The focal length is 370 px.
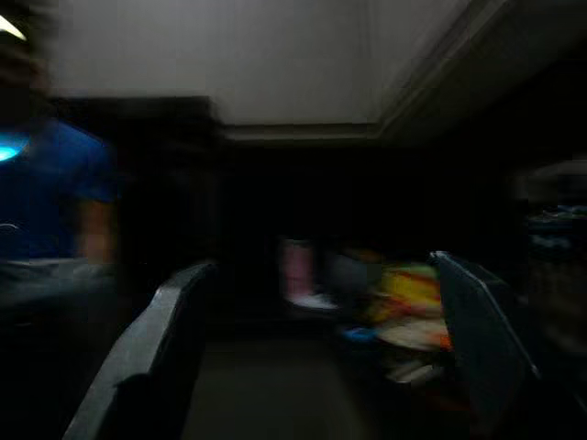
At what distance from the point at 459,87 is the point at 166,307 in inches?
32.10

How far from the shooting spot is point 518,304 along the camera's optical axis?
0.078m

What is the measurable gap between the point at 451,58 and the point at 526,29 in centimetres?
12.3

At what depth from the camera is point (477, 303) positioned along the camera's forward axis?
8.5 centimetres

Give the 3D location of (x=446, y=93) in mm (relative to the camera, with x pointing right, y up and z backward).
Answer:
(322, 254, -789)

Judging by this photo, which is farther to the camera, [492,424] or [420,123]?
[420,123]

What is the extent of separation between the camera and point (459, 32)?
2.004 feet

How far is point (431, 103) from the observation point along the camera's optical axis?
83.0 cm

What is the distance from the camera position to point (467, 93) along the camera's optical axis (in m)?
0.784

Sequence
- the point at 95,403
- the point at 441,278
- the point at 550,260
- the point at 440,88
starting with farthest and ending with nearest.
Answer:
the point at 440,88
the point at 550,260
the point at 441,278
the point at 95,403

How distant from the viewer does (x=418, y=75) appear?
2.616ft

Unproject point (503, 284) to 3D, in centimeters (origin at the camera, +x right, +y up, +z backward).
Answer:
(4.8, -1.6, -8.4)

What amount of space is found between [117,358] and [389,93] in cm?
100.3

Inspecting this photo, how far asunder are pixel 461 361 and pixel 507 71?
30.19 inches

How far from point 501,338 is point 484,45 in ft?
2.154

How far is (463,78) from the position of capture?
72.3 cm

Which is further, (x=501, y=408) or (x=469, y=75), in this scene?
(x=469, y=75)

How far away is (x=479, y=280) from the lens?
8.7 centimetres

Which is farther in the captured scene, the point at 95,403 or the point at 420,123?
the point at 420,123

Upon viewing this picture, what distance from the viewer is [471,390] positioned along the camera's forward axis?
85 millimetres

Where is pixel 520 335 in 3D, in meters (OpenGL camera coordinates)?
(0.044, -0.024, -0.071)

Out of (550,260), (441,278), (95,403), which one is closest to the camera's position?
(95,403)

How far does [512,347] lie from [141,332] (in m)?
0.073
